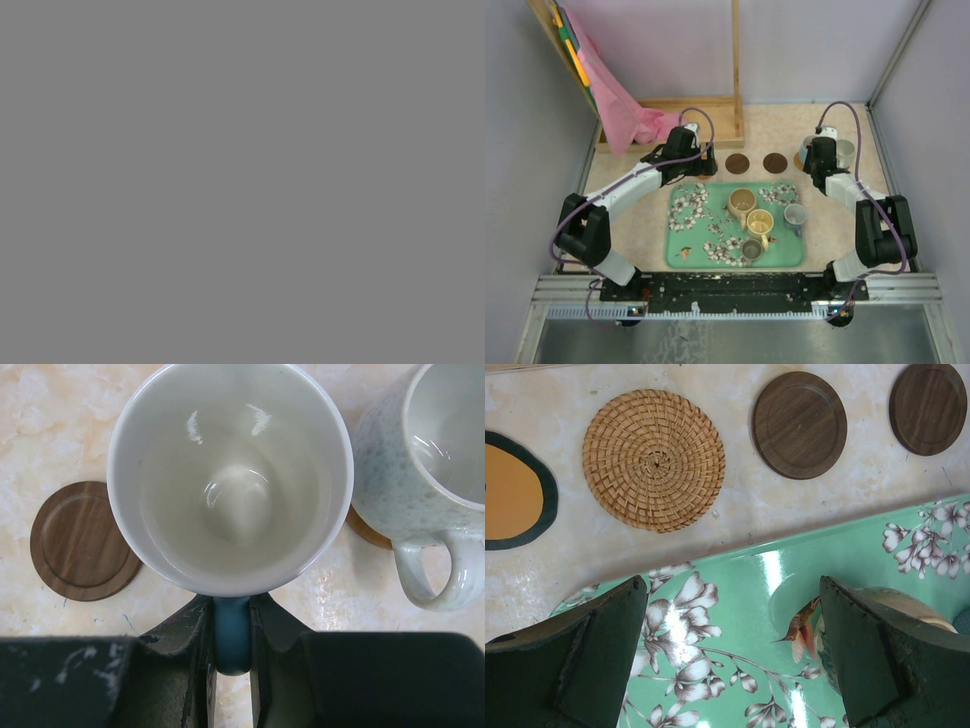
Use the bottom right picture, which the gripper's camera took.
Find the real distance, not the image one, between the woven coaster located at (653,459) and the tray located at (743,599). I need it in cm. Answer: Roughly 13.8 cm.
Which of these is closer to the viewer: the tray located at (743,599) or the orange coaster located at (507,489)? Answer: The orange coaster.
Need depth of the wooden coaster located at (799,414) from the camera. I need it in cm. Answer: Roughly 25.3 cm.
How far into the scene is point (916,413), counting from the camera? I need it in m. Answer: Roughly 0.282 m.
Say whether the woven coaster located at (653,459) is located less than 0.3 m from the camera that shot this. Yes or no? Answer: Yes.
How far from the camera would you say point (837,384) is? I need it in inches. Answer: Roughly 10.4 in.
